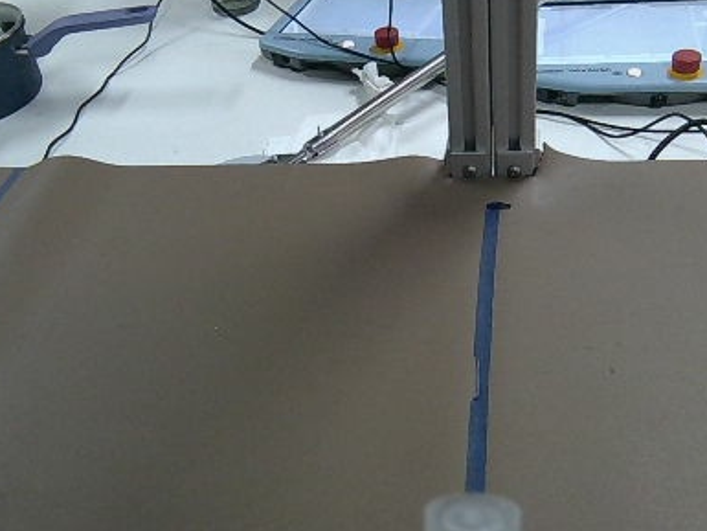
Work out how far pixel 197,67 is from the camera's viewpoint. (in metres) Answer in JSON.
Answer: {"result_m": 1.080}
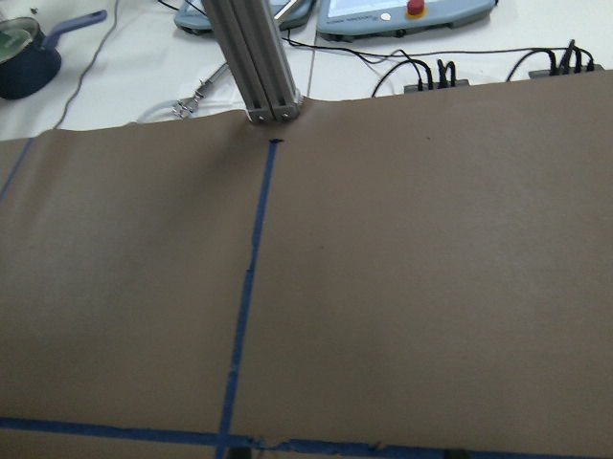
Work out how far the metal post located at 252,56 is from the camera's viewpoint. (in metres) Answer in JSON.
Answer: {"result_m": 0.491}
